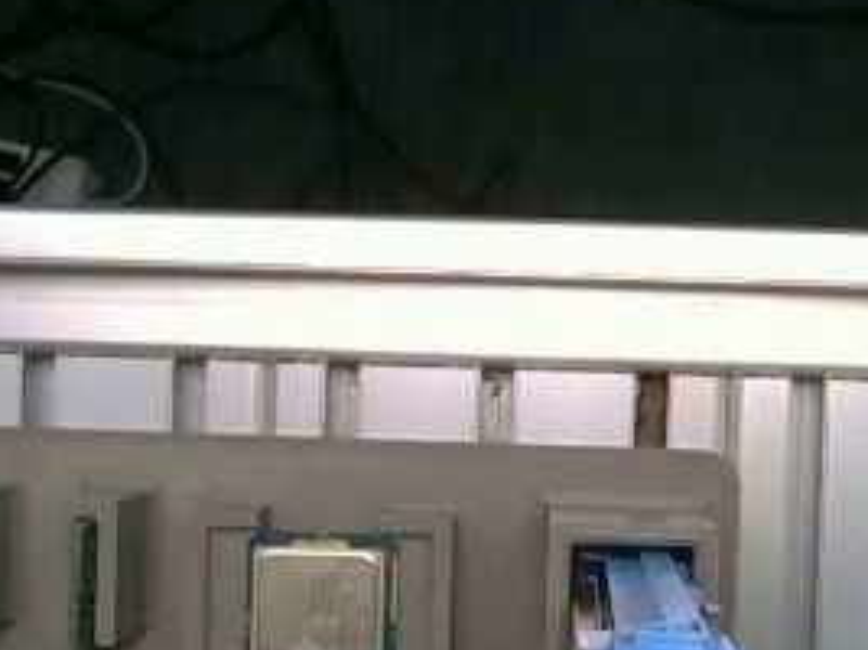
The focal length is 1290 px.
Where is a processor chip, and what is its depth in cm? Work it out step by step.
Position in the image: (320, 589)
Edge pixels: (251, 611), (388, 611)
Apparent span = 388 - 251 = 137 px
Real span: about 3.3 cm
Distance = focal length * real span / apparent span = 1290 * 3.3 / 137 = 31.1 cm
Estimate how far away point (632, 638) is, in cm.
18.6
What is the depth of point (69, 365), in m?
0.330
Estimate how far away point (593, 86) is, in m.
1.136
